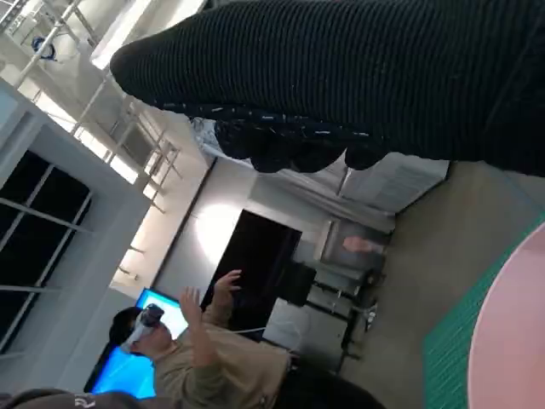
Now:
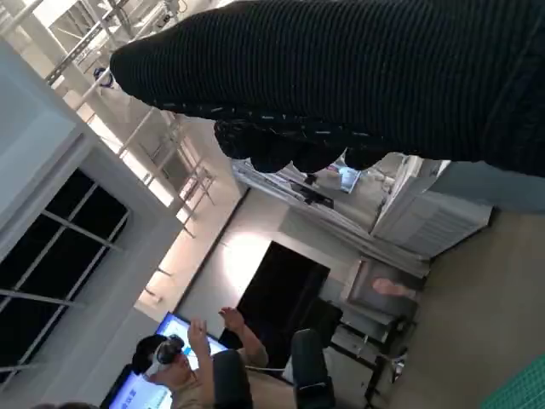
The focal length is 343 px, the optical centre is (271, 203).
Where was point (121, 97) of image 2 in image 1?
[67, 70]
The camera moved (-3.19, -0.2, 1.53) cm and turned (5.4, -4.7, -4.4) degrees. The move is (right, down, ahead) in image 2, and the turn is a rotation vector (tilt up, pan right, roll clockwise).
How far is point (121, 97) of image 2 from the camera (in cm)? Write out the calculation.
Match in image 1: (67, 70)
Lens distortion: small
Corrected for the turn = (67, 70) rotated by (-5.4, 4.7, 4.4) degrees = (118, 98)
Shift in x = 118 − 121 = -3 px, too small to triangulate
Depth ≈ 281.3 cm
